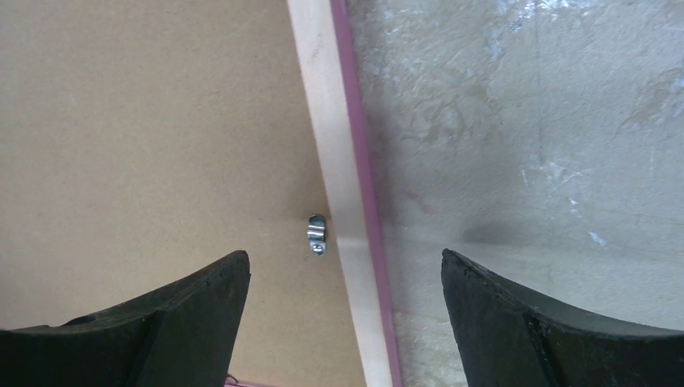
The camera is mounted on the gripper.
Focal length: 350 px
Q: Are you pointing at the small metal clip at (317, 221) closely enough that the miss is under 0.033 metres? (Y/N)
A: Y
